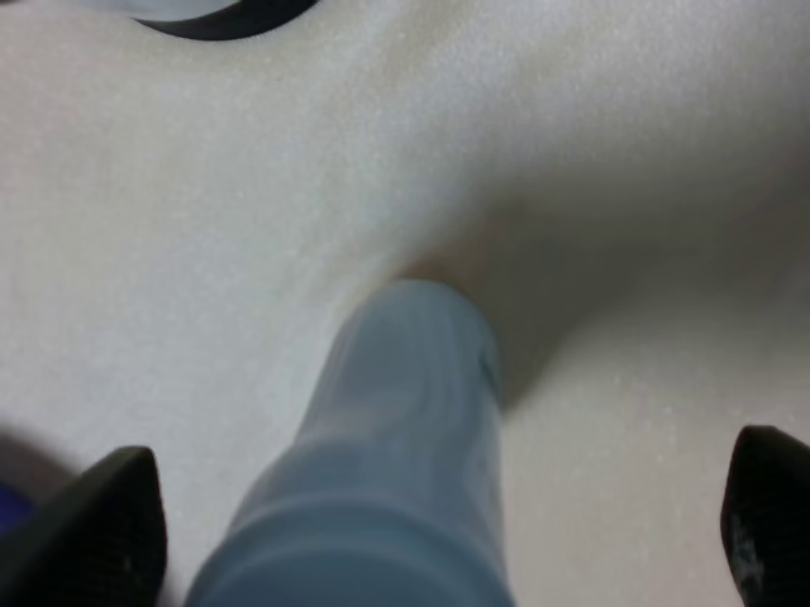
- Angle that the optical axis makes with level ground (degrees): 75
